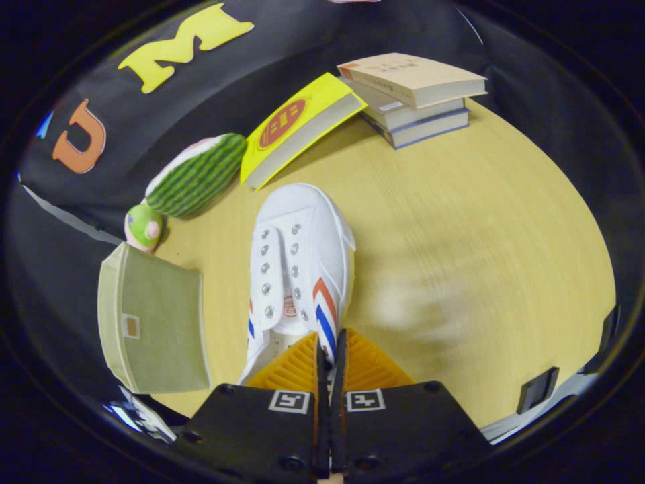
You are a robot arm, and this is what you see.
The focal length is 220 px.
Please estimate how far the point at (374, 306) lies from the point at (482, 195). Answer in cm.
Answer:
It's about 23 centimeters.
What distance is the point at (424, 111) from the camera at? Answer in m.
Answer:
It's about 0.24 meters away.
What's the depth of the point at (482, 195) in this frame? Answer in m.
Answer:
It's 0.23 meters away.
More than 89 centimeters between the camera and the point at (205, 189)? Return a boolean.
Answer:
false
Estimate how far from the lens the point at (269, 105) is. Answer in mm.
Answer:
Somewhere near 478 millimeters.
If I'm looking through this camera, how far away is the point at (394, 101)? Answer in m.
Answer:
0.25 meters, roughly.
